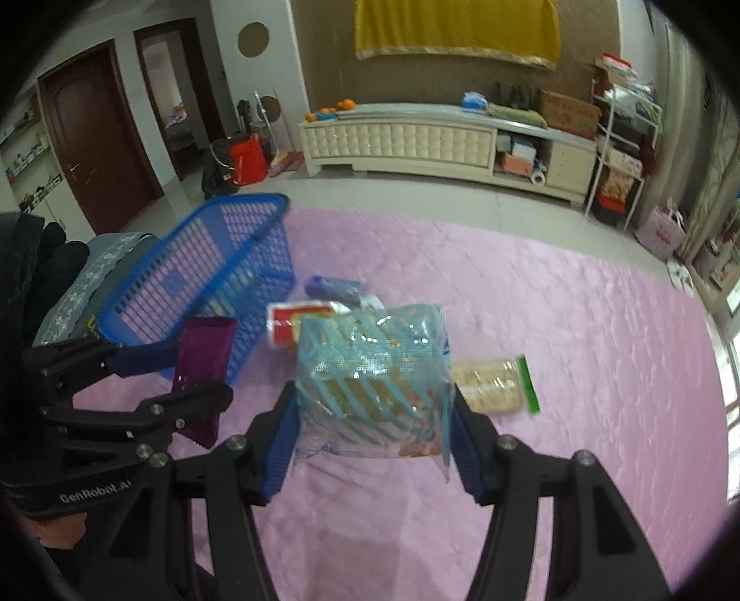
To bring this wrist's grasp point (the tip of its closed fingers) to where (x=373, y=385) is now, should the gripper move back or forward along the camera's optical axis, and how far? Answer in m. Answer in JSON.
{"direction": "back", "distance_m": 0.041}

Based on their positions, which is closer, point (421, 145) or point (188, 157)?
point (421, 145)

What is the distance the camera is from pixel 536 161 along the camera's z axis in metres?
1.09

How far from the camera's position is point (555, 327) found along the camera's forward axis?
0.926 ft

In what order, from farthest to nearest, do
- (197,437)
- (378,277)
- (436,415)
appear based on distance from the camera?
(378,277) > (197,437) > (436,415)

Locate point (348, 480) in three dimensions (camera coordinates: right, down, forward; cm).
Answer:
(-1.9, 14.0, 21.0)

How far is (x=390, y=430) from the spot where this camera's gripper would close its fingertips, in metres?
0.04

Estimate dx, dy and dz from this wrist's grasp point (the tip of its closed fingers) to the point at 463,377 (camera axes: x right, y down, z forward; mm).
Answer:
(85, 22, 121)

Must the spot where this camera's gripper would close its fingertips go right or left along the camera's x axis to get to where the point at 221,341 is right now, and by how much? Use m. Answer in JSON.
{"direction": "left", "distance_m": 0.077}

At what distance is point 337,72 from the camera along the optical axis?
1.23 metres

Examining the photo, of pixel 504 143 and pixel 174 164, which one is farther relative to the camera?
pixel 174 164

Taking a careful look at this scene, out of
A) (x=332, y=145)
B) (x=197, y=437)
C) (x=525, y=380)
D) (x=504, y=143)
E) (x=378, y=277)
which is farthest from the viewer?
(x=332, y=145)

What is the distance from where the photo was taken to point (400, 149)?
1273 millimetres

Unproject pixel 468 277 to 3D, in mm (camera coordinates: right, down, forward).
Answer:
(124, -47, 344)

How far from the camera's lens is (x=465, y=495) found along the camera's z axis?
0.625ft

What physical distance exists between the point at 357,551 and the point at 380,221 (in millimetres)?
437

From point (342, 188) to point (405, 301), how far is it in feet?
4.10

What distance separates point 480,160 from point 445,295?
121.9 centimetres

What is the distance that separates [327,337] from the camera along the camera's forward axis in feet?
0.33

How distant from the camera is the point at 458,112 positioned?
1.06 metres

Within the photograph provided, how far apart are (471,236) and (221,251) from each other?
37.3 centimetres

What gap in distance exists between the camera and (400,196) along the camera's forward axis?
4.140ft

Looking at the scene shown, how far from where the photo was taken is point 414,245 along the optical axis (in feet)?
1.29

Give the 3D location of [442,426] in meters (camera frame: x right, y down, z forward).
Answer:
(0.024, 0.038, 0.088)

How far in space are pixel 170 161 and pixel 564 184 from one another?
10.501 ft

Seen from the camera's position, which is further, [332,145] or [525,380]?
[332,145]

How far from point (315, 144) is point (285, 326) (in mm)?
1473
